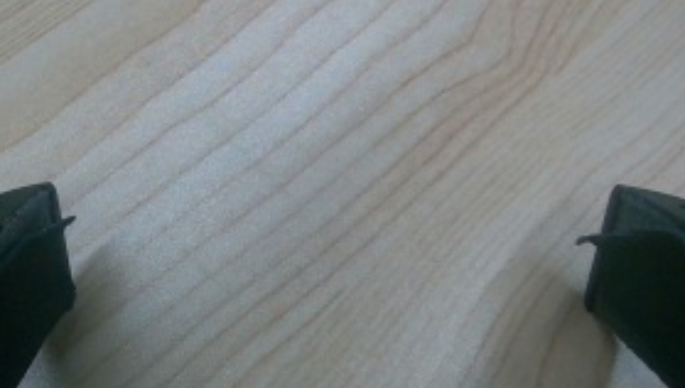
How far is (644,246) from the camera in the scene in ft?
0.260

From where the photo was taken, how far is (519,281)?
0.103 meters

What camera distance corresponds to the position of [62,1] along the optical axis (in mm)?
118

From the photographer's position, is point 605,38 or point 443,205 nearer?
point 443,205

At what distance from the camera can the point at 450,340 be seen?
97 mm

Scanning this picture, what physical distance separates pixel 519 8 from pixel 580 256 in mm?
60

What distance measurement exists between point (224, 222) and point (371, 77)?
0.150ft

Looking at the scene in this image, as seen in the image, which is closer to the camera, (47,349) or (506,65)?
(47,349)

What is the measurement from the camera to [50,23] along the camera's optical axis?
0.379 feet

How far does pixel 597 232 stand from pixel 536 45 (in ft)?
0.147

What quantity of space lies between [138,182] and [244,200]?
0.070 ft

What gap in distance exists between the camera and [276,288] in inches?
3.83

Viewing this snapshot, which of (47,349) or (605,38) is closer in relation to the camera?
(47,349)

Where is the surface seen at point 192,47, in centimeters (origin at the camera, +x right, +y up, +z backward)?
(-3.3, 3.2, -11.7)

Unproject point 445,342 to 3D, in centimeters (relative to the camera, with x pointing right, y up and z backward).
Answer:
(1.8, -2.7, -9.7)

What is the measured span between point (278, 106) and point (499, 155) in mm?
47

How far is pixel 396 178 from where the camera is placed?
109 mm

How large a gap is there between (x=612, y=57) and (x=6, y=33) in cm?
13.7

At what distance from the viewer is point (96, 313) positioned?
0.301ft

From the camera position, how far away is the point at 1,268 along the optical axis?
63 mm

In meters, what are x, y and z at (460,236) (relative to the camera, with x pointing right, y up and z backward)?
(0.022, -0.008, -0.105)
